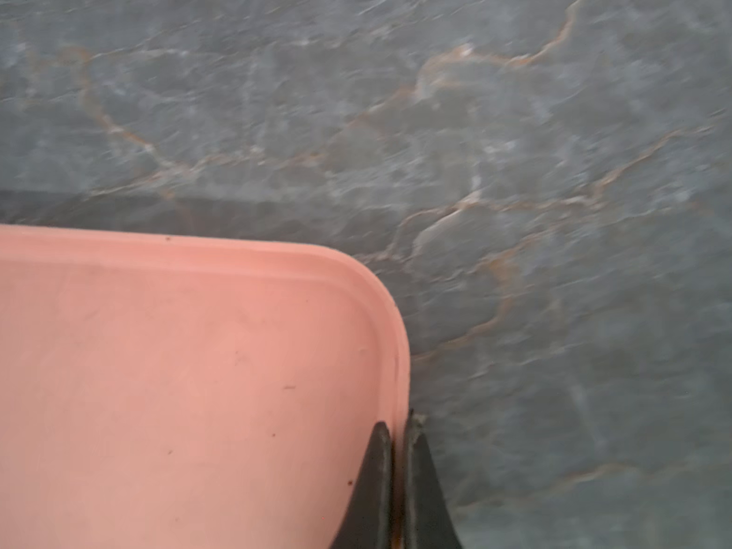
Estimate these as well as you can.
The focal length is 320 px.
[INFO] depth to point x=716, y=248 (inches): 4
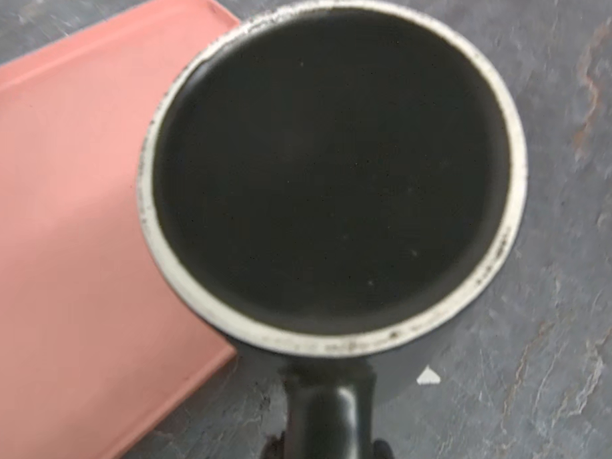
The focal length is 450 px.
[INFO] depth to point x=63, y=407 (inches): 9
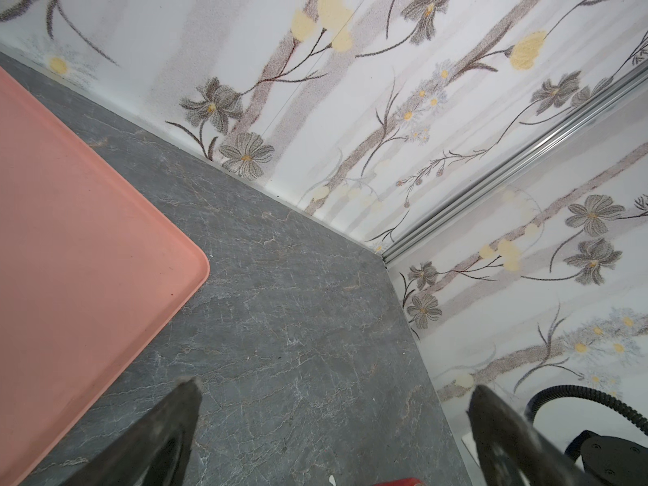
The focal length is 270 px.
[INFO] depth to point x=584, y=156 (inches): 26
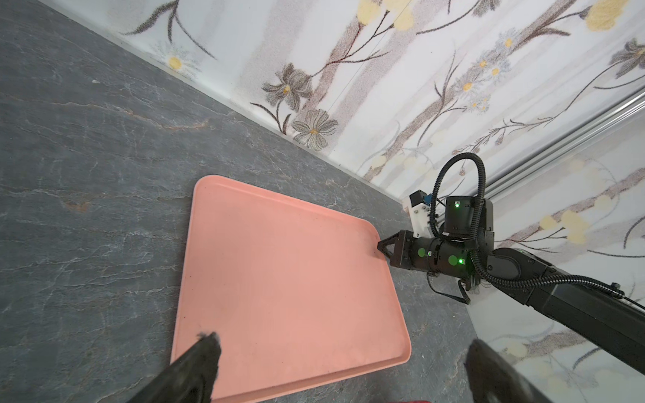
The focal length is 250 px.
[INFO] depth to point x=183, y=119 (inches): 16
